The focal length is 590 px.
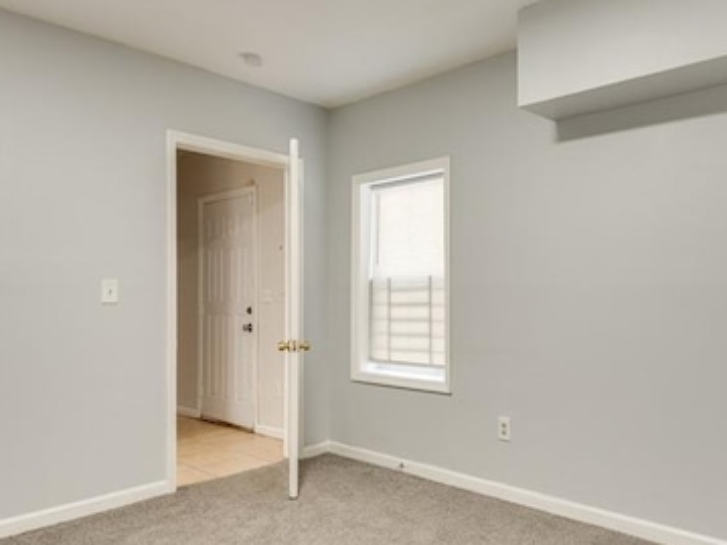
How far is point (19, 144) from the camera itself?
3.23 meters

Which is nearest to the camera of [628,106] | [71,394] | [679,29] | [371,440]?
[679,29]

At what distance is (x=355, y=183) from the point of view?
14.1ft

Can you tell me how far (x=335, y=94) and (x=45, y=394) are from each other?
8.30 ft

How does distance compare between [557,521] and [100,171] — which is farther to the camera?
[100,171]

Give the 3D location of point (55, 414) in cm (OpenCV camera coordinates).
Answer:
(-154, 73, 328)

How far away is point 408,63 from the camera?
3.62 meters

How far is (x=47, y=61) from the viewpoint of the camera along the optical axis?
3321mm

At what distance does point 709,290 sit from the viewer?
8.10ft

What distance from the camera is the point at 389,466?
3975 mm

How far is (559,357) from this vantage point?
304 centimetres

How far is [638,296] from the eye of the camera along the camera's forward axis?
2.72 metres

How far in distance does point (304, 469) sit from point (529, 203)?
7.58ft

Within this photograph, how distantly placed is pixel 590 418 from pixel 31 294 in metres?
2.89

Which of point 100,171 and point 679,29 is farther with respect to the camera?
point 100,171

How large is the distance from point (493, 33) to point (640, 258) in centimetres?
143

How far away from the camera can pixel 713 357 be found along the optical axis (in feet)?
8.02

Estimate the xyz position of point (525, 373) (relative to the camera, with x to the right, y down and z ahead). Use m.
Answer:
(0.92, 0.57, 3.21)

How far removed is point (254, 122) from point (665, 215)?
106 inches

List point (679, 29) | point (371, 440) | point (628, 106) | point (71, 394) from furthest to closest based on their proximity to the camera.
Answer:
point (371, 440), point (71, 394), point (628, 106), point (679, 29)

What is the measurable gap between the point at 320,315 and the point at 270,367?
3.10 feet

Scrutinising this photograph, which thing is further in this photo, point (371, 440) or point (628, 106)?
point (371, 440)

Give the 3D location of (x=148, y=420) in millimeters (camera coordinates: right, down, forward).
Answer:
(-1200, 854, 3594)
